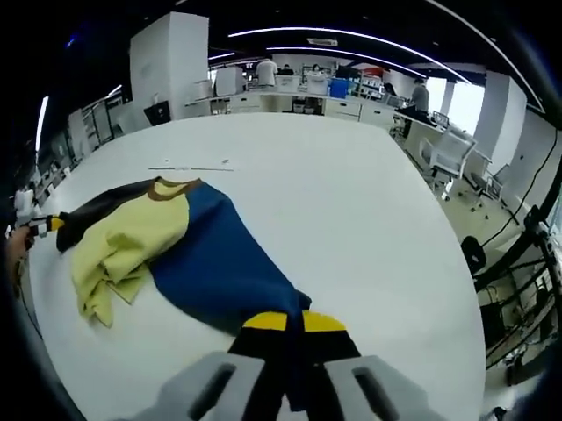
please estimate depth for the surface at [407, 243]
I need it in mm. ~232mm
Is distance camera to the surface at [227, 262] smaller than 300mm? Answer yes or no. yes
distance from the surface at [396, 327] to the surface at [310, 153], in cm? ~40.9cm
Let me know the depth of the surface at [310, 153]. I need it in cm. ~43.4cm
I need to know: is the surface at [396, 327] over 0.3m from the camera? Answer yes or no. no
